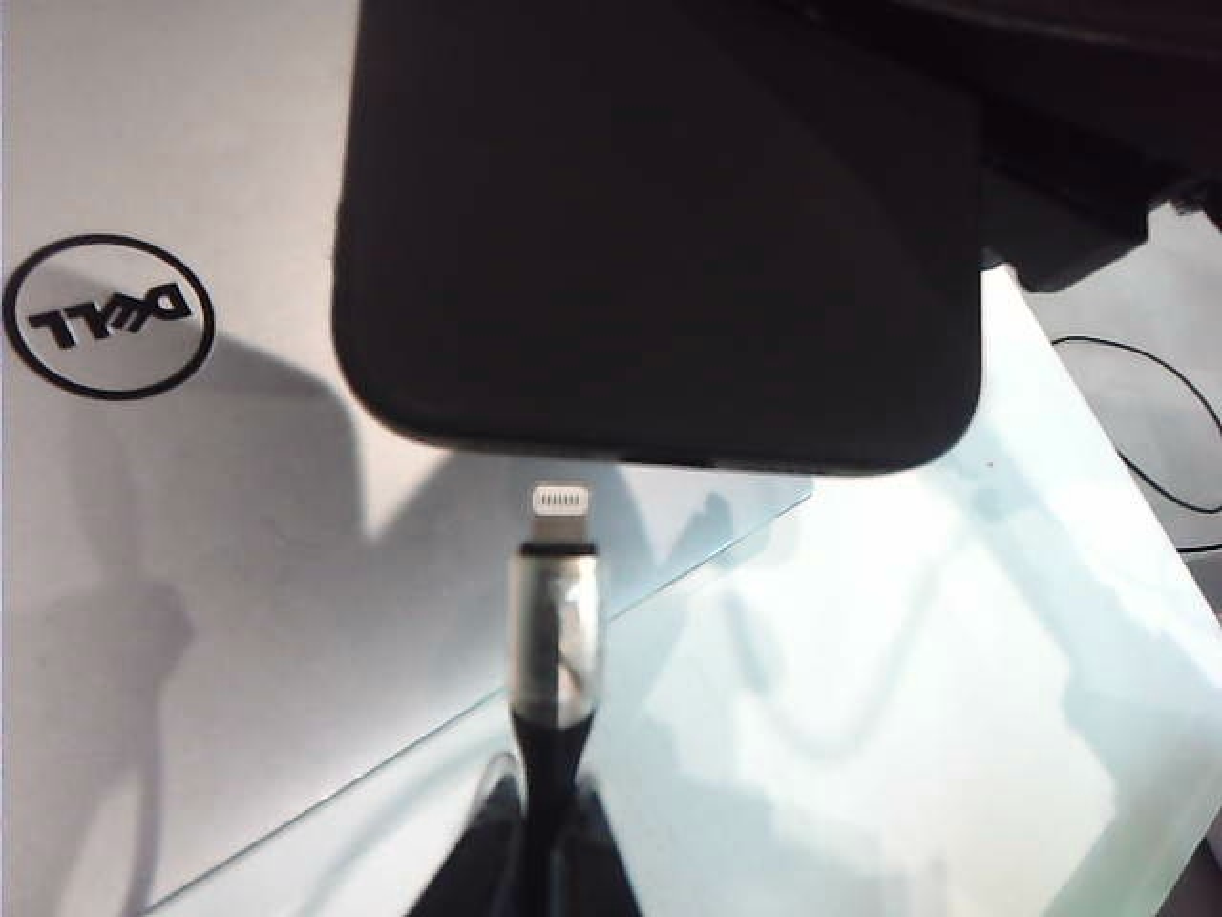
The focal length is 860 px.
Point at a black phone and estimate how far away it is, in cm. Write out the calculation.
Location: (652, 230)
Edge pixels: (341, 213), (977, 247)
Size in the image = sqrt((977 - 341)^2 + (247 - 213)^2) = 637 px
Physical size: about 7.6 cm
Distance from the camera = focal length * physical size / size in the image = 860 * 7.6 / 637 = 10.3 cm
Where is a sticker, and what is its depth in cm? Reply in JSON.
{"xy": [107, 316], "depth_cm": 19.0}
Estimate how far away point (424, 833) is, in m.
0.188
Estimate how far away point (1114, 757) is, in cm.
32.5
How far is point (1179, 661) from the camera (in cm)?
36.4
